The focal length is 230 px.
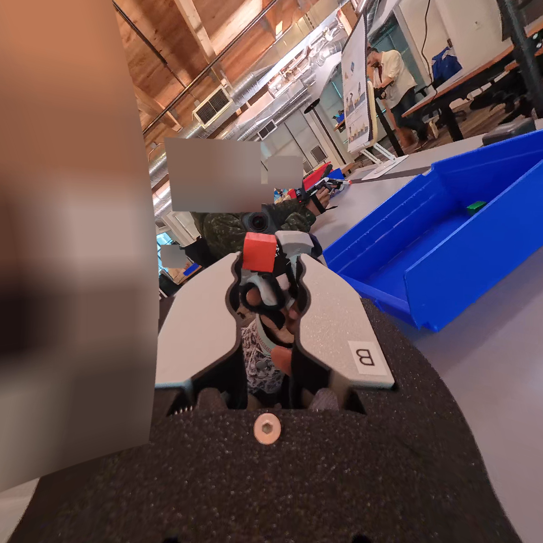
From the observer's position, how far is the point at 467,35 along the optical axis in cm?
405.3

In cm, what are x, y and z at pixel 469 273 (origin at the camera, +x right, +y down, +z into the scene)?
(22.5, 0.3, 25.9)

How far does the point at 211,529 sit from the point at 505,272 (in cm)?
37.8

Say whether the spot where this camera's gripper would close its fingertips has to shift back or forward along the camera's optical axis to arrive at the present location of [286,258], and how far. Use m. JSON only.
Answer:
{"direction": "forward", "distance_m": 0.043}

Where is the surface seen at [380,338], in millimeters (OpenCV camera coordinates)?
(37, 22, 77)

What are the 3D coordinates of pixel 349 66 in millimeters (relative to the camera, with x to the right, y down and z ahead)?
(359, -946, 1052)

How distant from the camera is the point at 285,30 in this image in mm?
4111

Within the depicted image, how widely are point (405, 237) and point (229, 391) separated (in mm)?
421

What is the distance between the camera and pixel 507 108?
6.832 ft

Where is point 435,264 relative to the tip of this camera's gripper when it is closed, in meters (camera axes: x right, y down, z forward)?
(0.175, 0.001, 0.097)

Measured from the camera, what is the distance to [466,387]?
213 mm

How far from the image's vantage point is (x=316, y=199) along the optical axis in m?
0.921

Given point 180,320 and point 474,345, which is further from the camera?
point 474,345

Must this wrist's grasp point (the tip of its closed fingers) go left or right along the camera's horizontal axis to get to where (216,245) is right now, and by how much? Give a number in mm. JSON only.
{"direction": "left", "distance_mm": 238}

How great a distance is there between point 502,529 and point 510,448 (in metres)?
0.202

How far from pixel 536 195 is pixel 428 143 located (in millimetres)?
4872

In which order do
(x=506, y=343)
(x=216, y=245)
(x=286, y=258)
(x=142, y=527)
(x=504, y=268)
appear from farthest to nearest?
(x=216, y=245) → (x=504, y=268) → (x=506, y=343) → (x=286, y=258) → (x=142, y=527)

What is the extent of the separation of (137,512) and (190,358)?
0.110 feet

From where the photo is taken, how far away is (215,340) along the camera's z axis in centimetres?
7.5

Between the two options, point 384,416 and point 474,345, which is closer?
point 384,416

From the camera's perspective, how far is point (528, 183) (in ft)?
0.792

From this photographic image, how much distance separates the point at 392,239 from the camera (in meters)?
0.451

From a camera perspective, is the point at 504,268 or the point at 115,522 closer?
the point at 115,522

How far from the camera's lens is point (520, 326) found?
22.5 cm

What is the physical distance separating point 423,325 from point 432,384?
27.0 centimetres

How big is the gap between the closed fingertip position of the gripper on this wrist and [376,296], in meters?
0.227

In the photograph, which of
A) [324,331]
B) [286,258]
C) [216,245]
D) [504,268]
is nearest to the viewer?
[324,331]
